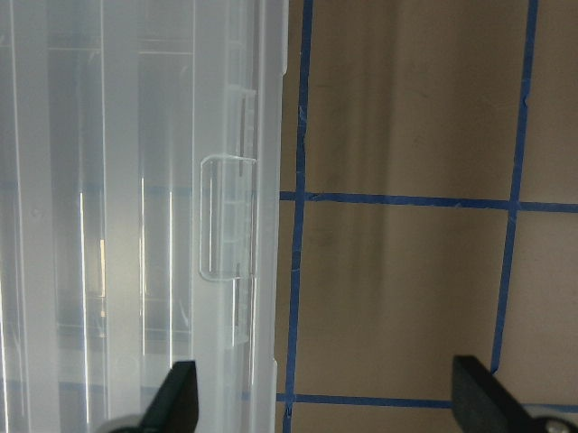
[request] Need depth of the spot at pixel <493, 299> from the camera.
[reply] 47 centimetres
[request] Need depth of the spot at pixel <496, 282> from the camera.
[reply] 47 centimetres
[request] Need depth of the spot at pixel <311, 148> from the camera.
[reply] 45 centimetres
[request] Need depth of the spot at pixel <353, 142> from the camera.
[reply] 45 centimetres
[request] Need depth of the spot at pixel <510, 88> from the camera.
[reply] 44 centimetres
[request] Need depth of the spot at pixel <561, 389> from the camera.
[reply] 49 centimetres
